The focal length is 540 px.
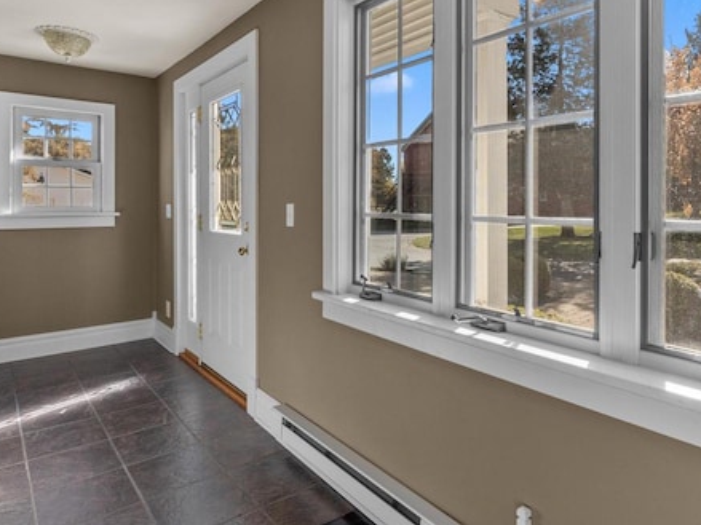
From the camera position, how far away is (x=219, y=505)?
90.5 inches

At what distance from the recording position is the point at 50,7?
126 inches

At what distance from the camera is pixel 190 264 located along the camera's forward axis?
4.32 meters

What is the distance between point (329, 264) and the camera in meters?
2.48

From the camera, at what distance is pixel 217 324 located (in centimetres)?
382

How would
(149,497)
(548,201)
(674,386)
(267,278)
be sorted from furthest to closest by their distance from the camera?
(267,278) > (149,497) > (548,201) > (674,386)

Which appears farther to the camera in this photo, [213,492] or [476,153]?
[213,492]

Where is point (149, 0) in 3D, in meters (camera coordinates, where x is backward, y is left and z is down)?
(-3.07, 1.11, -1.46)

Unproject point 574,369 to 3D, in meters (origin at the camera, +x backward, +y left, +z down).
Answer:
(-1.35, -0.57, 0.27)

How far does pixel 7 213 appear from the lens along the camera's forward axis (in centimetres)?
433

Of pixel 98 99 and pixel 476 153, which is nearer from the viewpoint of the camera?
pixel 476 153

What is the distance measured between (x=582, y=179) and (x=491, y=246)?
1.30 feet

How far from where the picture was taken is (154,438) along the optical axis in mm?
2953

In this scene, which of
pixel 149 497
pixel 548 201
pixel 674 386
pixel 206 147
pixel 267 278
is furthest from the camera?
pixel 206 147

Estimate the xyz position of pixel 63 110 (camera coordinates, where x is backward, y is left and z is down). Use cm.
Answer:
(-448, 229, -122)

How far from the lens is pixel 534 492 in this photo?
1541 mm

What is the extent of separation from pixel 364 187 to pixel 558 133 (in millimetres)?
1031

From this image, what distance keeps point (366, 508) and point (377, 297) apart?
0.83 m

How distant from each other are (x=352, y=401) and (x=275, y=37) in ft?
6.35

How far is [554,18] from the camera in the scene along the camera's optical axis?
60.1 inches

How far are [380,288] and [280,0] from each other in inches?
65.7

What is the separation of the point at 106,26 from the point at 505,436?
3.42 meters

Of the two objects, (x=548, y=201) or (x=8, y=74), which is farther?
(x=8, y=74)
